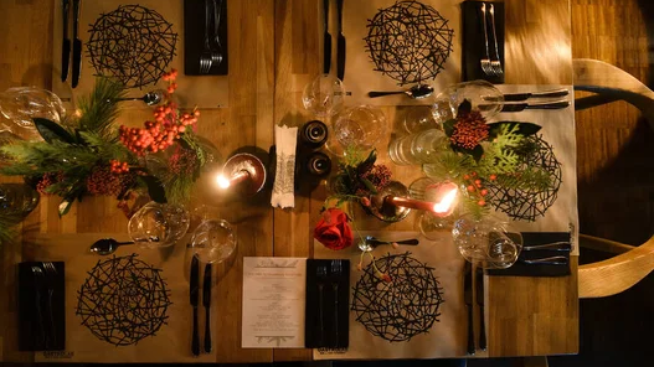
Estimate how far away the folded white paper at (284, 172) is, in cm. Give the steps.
Opposite edges: (286, 125), (282, 209)
Actual size ≈ 26.8 cm
Size in the image = sqrt((286 - 282)^2 + (209 - 125)^2) = 84 px
Focal length ≈ 440 px
Distance = focal length * actual size / size in the image = 440 * 26.8 / 84 = 140.4 cm
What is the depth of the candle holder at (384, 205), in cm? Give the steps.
Opposite edges: (364, 209), (410, 209)
Actual size ≈ 14.2 cm
Size in the image = 410 - 364 = 46 px
Distance = focal length * actual size / size in the image = 440 * 14.2 / 46 = 135.8 cm
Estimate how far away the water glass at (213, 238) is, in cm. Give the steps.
Opposite edges: (190, 241), (236, 241)
Actual size ≈ 14.5 cm
Size in the image = 236 - 190 = 46 px
Distance = focal length * actual size / size in the image = 440 * 14.5 / 46 = 138.7 cm
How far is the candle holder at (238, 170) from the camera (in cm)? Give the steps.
Opposite edges: (216, 176), (267, 176)
Actual size ≈ 16.2 cm
Size in the image = 267 - 216 = 51 px
Distance = focal length * actual size / size in the image = 440 * 16.2 / 51 = 139.8 cm
